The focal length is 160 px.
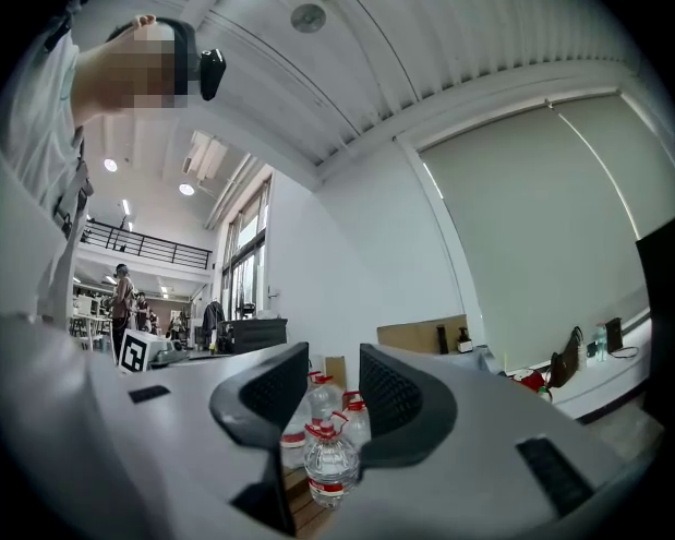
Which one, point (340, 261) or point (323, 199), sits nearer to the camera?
point (340, 261)

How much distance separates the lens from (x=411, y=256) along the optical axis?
115.6 cm

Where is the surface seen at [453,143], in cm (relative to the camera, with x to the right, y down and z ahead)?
(116.2, -125.7, 119.2)

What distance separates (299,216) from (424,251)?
163.3cm

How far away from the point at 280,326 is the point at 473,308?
4.823ft

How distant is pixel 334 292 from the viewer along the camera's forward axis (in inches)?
60.14

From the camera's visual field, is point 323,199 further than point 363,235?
Yes

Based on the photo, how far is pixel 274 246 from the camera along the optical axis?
7.777 feet

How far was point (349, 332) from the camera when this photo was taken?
1.35 metres

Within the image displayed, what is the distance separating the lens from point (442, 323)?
0.91 metres

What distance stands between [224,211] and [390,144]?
229.21 inches

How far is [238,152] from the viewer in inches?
133.32

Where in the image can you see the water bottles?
(330,462)

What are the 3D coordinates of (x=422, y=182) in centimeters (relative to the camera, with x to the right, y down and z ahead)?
(69.1, -70.3, 115.1)

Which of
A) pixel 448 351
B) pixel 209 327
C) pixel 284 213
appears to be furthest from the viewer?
pixel 209 327

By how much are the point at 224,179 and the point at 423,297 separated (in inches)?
234.53

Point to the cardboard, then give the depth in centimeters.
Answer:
[423,337], 96.7 centimeters

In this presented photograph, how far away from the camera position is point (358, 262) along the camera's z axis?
1.43 metres

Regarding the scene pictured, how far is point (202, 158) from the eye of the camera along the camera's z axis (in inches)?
129.59
